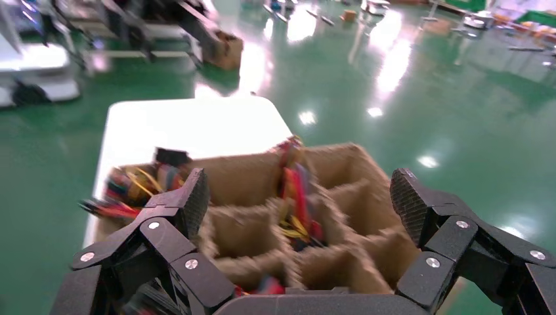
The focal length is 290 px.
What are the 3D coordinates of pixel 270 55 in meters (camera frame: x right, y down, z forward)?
(-0.077, -1.091, 3.069)

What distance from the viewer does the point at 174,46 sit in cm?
283.4

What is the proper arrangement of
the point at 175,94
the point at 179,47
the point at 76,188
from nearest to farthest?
the point at 76,188, the point at 175,94, the point at 179,47

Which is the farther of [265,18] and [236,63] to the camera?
[265,18]

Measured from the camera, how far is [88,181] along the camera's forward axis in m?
1.466

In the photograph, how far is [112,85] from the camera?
218.3 centimetres

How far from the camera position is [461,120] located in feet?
8.500

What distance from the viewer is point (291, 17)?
4274 mm

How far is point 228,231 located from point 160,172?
12.4 cm

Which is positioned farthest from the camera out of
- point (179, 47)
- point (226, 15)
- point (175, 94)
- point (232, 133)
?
point (226, 15)

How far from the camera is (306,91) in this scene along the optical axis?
256.2 cm

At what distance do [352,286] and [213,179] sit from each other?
0.803 ft

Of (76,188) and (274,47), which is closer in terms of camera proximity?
(76,188)

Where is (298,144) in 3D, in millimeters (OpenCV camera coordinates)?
(33, -22, 469)

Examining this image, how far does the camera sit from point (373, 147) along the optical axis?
2058 millimetres

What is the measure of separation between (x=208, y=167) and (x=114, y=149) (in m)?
0.491

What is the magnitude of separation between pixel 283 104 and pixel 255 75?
0.516 m

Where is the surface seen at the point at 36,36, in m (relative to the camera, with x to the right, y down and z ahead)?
(-2.172, -1.089, 2.577)

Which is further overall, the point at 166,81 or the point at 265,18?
the point at 265,18

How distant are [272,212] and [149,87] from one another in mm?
2171

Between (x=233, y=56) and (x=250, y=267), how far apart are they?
253.1cm

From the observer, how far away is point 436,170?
77.22 inches

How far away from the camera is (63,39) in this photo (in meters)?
2.005
